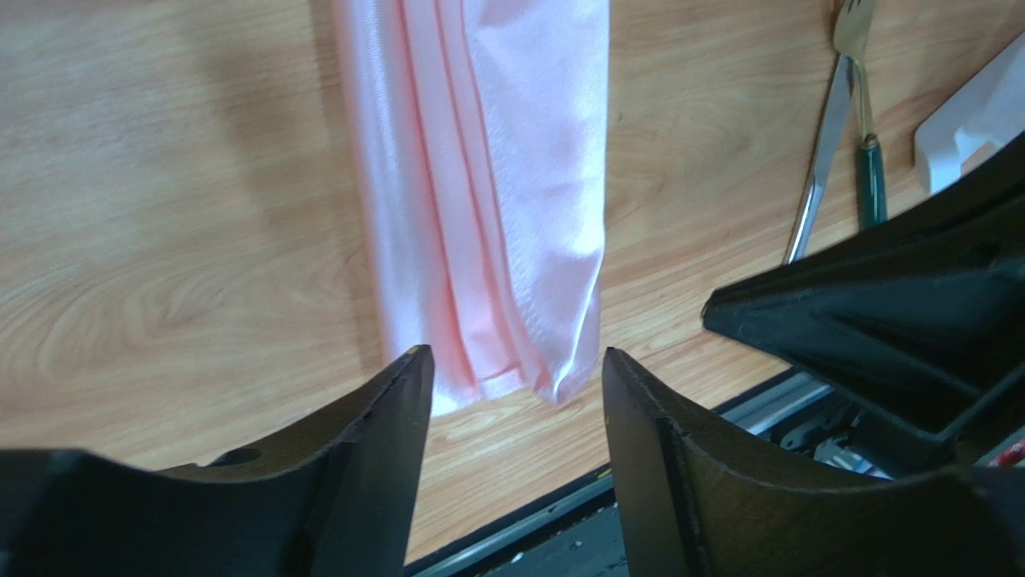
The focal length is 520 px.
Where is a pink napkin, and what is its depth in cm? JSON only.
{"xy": [475, 74], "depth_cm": 16.2}
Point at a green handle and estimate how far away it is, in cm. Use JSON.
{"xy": [870, 175], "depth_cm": 28.4}
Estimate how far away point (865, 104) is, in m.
0.262
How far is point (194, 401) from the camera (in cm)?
18.1
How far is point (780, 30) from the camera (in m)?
0.222
